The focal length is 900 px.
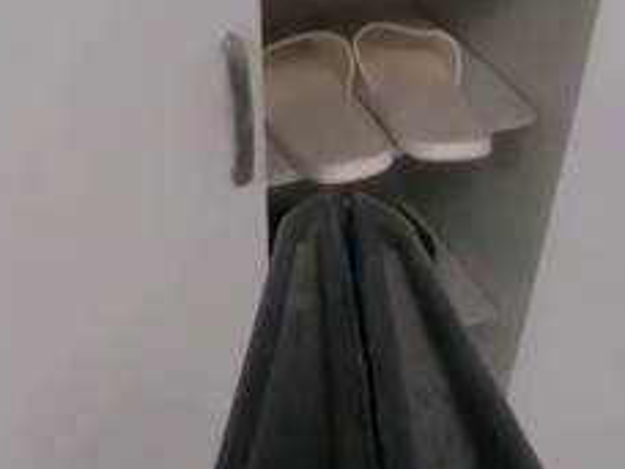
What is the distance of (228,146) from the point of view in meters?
0.53

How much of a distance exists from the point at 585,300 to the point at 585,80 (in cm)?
19.6

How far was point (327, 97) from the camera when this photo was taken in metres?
0.69

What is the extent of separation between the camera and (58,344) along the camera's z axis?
56.8 cm

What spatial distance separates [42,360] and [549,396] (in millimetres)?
471

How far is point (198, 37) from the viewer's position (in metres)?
0.49

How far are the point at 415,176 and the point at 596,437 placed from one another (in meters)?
0.30

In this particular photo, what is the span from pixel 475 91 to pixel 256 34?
265mm

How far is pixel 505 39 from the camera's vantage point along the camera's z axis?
700 millimetres

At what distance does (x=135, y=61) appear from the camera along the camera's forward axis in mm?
480

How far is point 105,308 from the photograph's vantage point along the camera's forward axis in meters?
0.57

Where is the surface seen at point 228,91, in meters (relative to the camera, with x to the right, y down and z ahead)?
(-0.048, -0.081, 0.514)

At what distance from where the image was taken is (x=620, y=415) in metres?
0.80

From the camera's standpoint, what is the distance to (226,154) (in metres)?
0.54

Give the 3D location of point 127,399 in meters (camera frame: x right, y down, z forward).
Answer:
(-0.130, 0.115, 0.622)

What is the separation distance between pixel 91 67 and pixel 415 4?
0.43 metres

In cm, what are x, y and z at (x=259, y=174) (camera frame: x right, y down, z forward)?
(-3.4, -3.7, 55.6)

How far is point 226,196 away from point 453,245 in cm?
36.0
